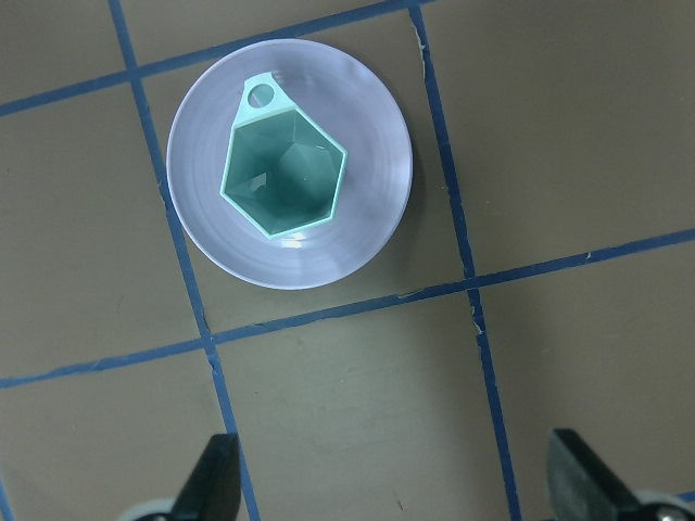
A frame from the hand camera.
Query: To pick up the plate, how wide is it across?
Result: 20.0 cm
